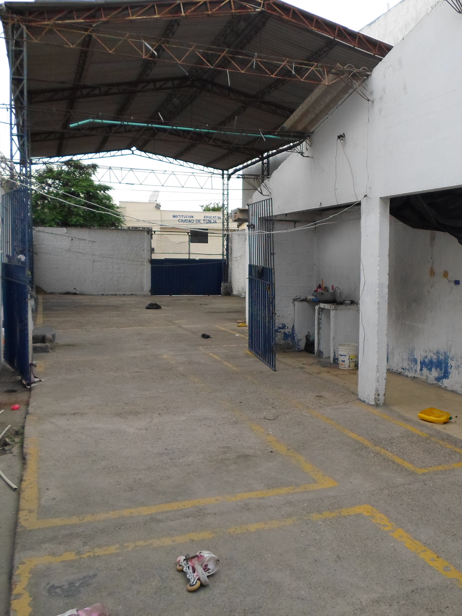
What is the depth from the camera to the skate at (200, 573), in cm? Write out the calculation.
Opposite edges: (176, 568), (217, 568)
Physical size across the line of sight ≈ 20.1 cm
Apparent size = 217 − 176 = 41 px
Focal length ≈ 590 px
Distance = focal length × physical size / apparent size = 590 × 20.1 / 41 = 289.2 cm
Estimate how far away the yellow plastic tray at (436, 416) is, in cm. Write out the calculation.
Opposite edges: (421, 411), (449, 420)
Physical size across the line of sight ≈ 30.6 cm
Apparent size = √((449 − 421)² + (420 − 411)²) = 29 px
Distance = focal length × physical size / apparent size = 590 × 30.6 / 29 = 622.6 cm
